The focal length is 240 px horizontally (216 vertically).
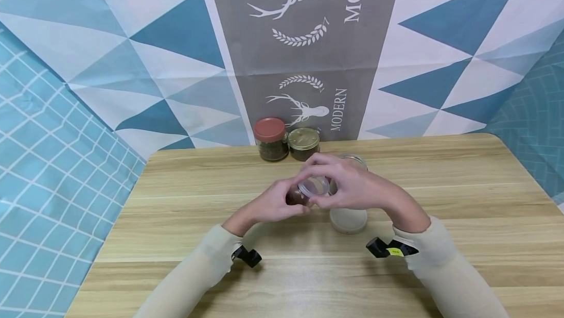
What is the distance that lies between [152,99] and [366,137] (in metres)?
0.57

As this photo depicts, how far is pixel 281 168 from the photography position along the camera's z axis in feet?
2.16

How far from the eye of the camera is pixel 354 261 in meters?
0.47

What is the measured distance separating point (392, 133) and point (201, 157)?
0.55m

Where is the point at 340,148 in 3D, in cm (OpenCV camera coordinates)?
(17.1, -3.4, 69.1)

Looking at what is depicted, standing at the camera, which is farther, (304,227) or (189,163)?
(189,163)

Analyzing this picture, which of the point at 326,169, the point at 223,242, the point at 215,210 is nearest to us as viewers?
the point at 326,169

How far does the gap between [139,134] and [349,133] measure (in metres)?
0.58

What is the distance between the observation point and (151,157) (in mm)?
728

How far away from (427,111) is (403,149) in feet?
0.42

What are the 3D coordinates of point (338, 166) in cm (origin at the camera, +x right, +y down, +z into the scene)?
(8.3, 1.2, 34.9)

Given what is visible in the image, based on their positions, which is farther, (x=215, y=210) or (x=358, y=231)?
(x=215, y=210)

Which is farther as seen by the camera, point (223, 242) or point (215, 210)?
point (215, 210)

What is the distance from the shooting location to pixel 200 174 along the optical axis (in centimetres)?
66.0

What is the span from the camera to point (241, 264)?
0.50 meters

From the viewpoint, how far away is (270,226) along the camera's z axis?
20.67 inches

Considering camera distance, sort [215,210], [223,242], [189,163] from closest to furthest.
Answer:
[223,242] → [215,210] → [189,163]

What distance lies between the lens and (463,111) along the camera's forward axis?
23.34 inches

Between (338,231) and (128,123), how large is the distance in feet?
1.96

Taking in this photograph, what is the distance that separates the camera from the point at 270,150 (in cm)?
63.9

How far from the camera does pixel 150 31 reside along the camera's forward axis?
0.45m

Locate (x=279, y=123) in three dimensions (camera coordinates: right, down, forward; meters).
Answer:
(-0.006, -0.100, 0.600)

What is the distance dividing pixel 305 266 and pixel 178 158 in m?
0.49
